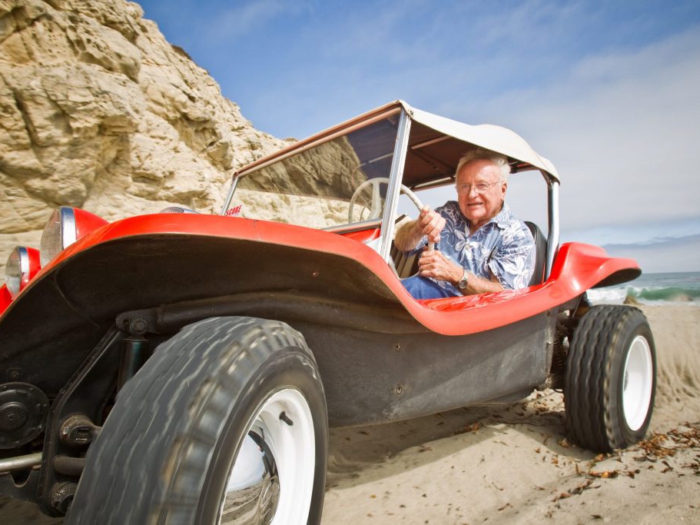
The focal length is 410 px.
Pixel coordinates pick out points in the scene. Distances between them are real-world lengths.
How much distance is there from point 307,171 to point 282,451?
138 centimetres

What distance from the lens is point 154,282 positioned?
1.00 metres

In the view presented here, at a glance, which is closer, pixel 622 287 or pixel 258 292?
pixel 258 292

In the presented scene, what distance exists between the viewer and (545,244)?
2434mm

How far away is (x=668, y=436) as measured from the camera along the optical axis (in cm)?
221

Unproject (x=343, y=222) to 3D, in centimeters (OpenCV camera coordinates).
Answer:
(-3, -18, 187)

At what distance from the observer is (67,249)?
2.80ft

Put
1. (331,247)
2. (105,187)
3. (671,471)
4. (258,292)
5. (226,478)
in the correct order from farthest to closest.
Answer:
(105,187) → (671,471) → (258,292) → (331,247) → (226,478)

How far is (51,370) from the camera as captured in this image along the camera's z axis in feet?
3.64

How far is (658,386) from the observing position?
307 cm

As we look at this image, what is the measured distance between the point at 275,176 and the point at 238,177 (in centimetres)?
34

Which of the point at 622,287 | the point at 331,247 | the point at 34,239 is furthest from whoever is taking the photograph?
the point at 622,287

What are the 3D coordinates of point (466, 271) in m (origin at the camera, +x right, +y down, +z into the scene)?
(0.58, 0.04, 2.01)

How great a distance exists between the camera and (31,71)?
6514mm

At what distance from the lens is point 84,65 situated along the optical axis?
7224 mm

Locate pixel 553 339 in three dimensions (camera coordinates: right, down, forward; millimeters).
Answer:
(1068, 402, 2104)

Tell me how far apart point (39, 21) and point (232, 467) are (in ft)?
29.6

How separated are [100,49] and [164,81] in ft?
5.66

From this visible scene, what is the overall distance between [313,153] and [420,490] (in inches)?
62.0

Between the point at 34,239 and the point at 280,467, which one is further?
the point at 34,239

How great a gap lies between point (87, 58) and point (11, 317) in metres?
8.58

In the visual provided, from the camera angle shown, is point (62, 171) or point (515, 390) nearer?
point (515, 390)

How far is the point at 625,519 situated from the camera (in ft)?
4.50
